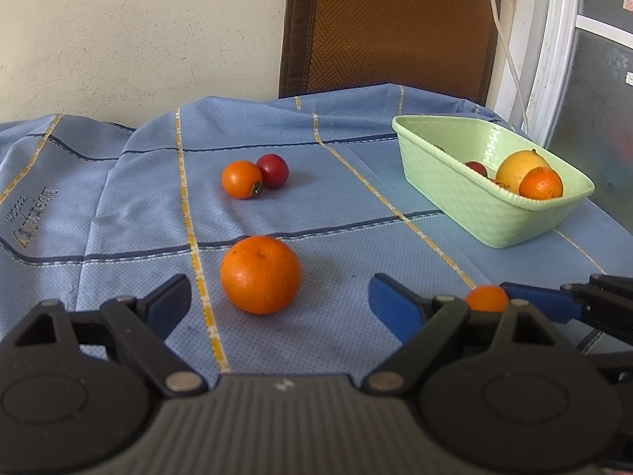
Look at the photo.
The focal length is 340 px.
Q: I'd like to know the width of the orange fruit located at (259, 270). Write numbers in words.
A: thirty-nine millimetres
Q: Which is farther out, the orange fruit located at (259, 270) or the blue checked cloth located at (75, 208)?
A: the blue checked cloth
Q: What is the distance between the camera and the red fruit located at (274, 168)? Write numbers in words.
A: two hundred sixty-five millimetres
